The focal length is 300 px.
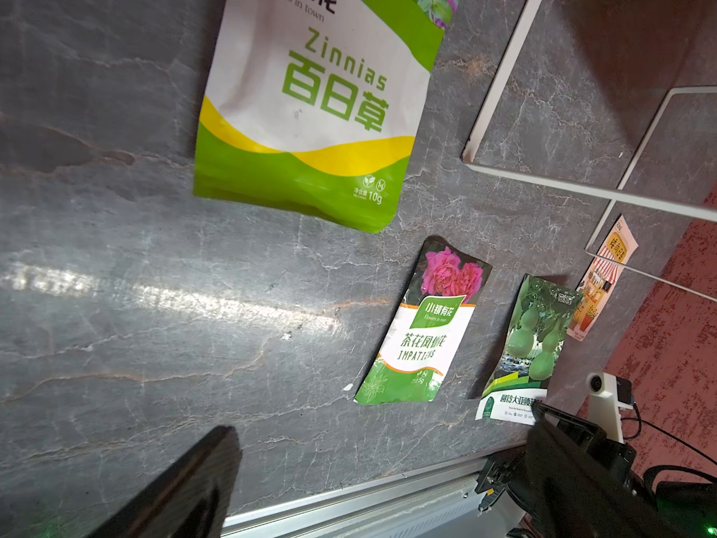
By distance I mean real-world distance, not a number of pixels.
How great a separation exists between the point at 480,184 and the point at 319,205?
0.471 ft

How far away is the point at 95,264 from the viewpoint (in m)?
0.145

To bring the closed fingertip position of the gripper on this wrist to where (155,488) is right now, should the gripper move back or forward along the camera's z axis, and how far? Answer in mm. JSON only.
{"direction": "back", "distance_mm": 23}

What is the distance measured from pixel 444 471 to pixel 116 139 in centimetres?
47.5

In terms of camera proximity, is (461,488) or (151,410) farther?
(461,488)

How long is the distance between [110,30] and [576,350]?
2.173 ft

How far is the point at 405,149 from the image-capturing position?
0.190m

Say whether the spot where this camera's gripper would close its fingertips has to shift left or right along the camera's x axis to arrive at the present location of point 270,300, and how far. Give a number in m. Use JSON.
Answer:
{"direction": "left", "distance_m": 0.061}

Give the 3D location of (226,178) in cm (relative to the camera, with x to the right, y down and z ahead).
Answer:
(-6.1, -4.0, 14.6)

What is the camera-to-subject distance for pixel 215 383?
0.641 ft

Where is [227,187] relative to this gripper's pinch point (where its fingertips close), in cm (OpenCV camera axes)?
(-6.8, -8.5, 5.0)

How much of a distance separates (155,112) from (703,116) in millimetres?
685

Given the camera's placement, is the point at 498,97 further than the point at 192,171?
Yes

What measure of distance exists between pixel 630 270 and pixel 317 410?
1.925 ft

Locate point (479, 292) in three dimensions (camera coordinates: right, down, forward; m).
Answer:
(0.123, 0.023, 0.296)

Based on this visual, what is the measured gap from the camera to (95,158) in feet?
0.430

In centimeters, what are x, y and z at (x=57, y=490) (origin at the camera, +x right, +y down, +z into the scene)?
(-15.9, 11.0, 17.4)

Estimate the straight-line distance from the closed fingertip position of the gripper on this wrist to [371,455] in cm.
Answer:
25.2

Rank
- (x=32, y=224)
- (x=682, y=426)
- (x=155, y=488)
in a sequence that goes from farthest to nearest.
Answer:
(x=682, y=426), (x=32, y=224), (x=155, y=488)

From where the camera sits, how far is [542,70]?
0.228 meters

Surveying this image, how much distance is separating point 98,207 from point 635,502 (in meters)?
0.199

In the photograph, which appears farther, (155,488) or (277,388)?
(277,388)

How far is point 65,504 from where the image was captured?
179mm

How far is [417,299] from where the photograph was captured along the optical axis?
0.246m

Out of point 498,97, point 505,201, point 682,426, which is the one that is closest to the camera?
point 498,97

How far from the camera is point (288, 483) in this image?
0.264 metres

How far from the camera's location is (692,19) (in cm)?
30.6
